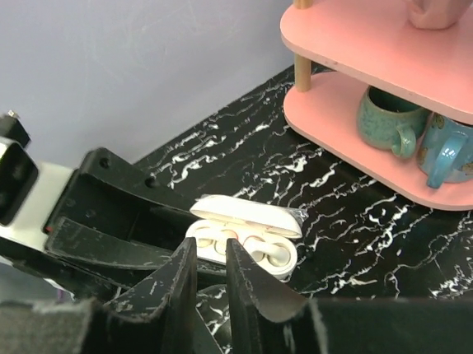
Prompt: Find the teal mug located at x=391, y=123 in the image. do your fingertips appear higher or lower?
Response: lower

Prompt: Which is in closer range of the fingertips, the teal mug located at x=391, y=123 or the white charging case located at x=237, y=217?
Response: white charging case

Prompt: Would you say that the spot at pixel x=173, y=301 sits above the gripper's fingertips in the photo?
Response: no

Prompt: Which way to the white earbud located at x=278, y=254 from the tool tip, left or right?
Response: right

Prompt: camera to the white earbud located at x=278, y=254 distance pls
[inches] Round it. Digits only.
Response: 7

